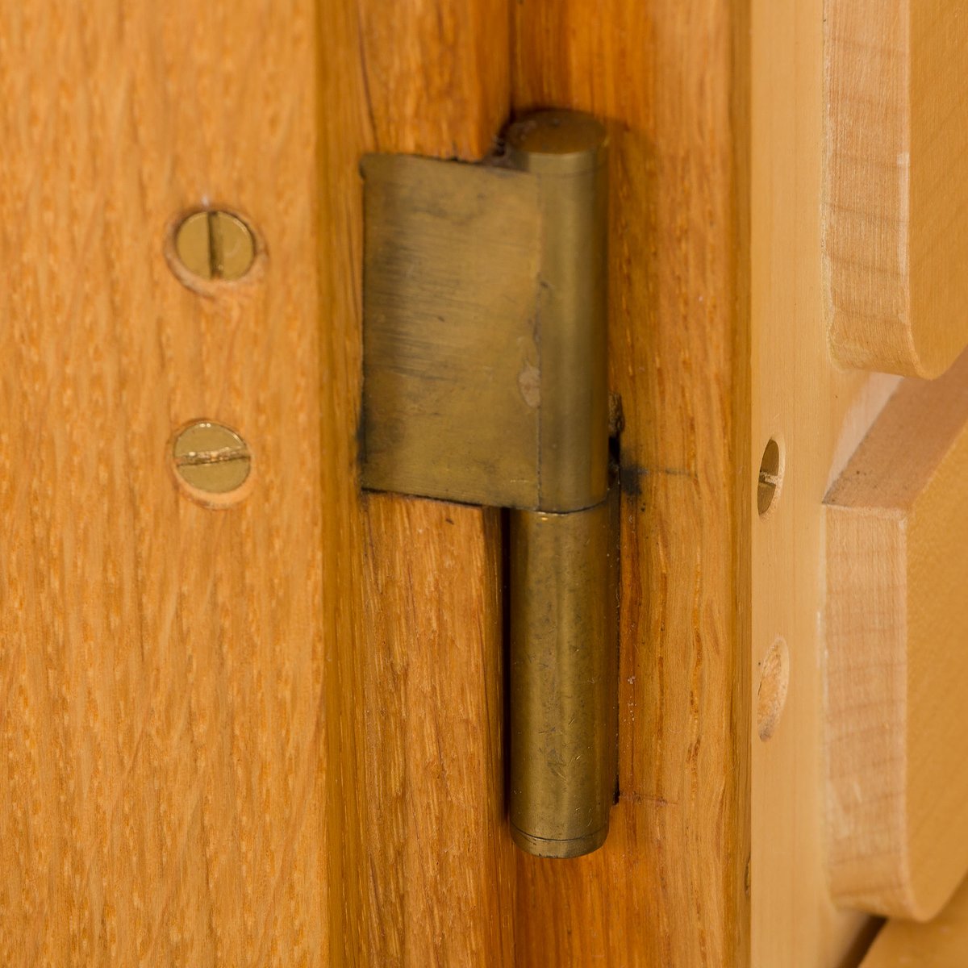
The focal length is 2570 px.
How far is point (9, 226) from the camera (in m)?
0.218
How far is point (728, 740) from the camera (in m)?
0.232
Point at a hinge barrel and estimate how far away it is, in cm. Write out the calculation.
Pixel: (511, 425)
Opposite edges: (470, 169), (575, 855)
Size in the image = √((575 − 470)² + (855 − 169)²) = 694 px
Actual size ≈ 5.9 cm
Depth = focal length × actual size ÷ size in the image = 2570 × 5.9 ÷ 694 = 21.8 cm
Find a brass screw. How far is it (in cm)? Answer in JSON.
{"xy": [214, 245], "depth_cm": 21.6}
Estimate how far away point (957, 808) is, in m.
0.291
